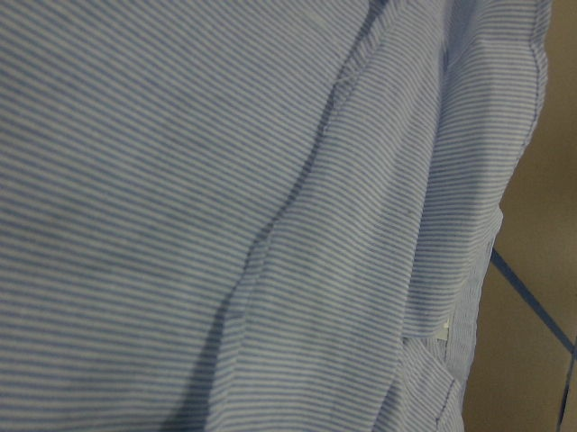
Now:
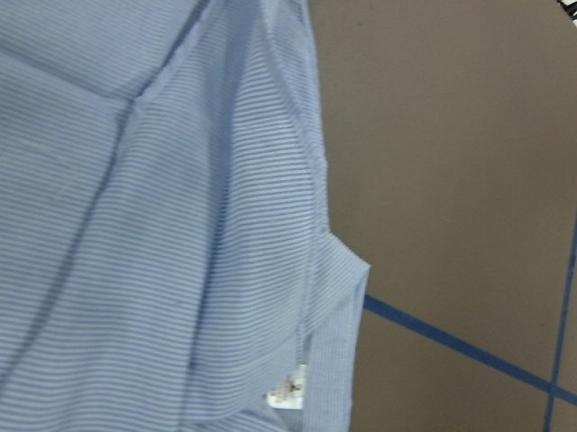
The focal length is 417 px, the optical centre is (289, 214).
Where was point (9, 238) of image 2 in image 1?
[295, 115]
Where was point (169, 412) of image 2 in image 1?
[401, 322]
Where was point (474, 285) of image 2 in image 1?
[554, 247]
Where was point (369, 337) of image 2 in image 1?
[495, 280]
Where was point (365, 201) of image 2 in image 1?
hidden
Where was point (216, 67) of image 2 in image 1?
out of view
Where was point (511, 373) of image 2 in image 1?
[563, 330]
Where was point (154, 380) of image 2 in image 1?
[393, 288]
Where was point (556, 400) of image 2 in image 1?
out of view
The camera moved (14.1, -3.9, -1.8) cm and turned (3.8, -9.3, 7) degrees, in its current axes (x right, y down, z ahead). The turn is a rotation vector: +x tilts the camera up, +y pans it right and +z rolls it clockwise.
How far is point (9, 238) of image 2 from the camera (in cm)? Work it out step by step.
In image 1: (295, 115)
Lens distortion: small
Corrected for the turn = (295, 115) rotated by (-3.8, 9.3, -7) degrees = (352, 139)
Parallax in x = 352 − 9 = 343 px
Pixels from centre = 352 − 289 = 63 px
Depth = (focal length × move right − pixels from centre × move ahead) / parallax = (417 × 14.1 − 63 × (-1.8)) / 343 = (5879.7 − (-113.4)) / 343 = 5993.1 / 343 = 17.5 cm
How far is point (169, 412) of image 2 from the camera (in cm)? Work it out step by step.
In image 1: (401, 322)
Lens distortion: small
Corrected for the turn = (401, 322) rotated by (-3.8, 9.3, -7) degrees = (496, 340)
Parallax in x = 496 − 169 = 327 px
Pixels from centre = 496 − 289 = 207 px
Depth = (focal length × move right − pixels from centre × move ahead) / parallax = (417 × 14.1 − 207 × (-1.8)) / 327 = (5879.7 − (-372.6)) / 327 = 6252.3 / 327 = 19.1 cm
